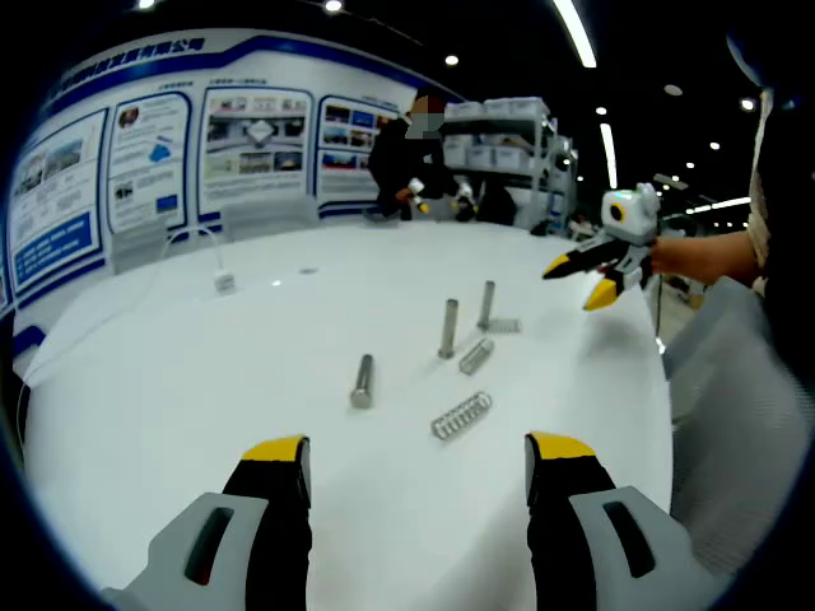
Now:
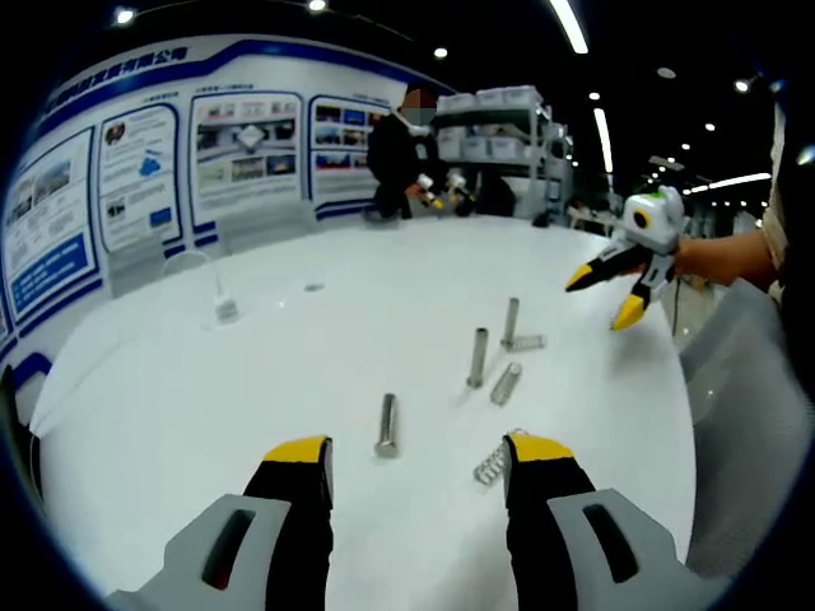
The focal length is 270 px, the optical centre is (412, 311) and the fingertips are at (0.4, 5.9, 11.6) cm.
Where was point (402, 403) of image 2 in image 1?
[378, 363]
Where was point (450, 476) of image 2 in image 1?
[414, 430]
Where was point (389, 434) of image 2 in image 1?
[363, 384]
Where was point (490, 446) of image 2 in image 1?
[451, 404]
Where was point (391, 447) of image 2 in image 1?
[365, 396]
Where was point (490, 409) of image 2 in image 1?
[458, 377]
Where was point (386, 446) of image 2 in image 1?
[361, 394]
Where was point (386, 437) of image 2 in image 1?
[361, 386]
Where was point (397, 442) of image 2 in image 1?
[371, 393]
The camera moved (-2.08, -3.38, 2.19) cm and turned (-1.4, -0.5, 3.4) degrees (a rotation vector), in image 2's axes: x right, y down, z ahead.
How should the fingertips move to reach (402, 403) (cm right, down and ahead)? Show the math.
Match in image 1: (378, 363)
Lens distortion: small
Without the rotation = (378, 363) rotated by (1.4, 0.5, -3.4) degrees = (383, 358)
Shift in y = 358 − 403 = -45 px
Pixels from centre = 358 − 311 = 47 px
Depth = (focal length × move down − pixels from centre × move ahead) / shift = (270 × (-3.38) − 47 × 2.19) / (-45) = (-912.6 − 102.93) / (-45) = -1015.53 / (-45) = 22.6 cm
Right of the camera ≈ -0.8 cm
Down from the camera ≈ 8.1 cm
From the fingertips = (right, down, depth) − fingertips = (-0.8, 8.1, 22.6) − (0.4, 5.9, 11.6) = (-1.2, 2.2, 11.0) cm
Between the fingers? no
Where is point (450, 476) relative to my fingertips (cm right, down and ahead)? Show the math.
Match in image 1: (414, 430)
Lens distortion: too large to triangulate
Estimated depth ≈ 15.8 cm
Right of the camera ≈ 2.6 cm
Down from the camera ≈ 11.2 cm
From the fingertips = (right, down, depth) − fingertips = (2.6, 11.2, 15.8) − (0.4, 5.9, 11.6) = (2.2, 5.3, 4.2) cm
Between the fingers? no
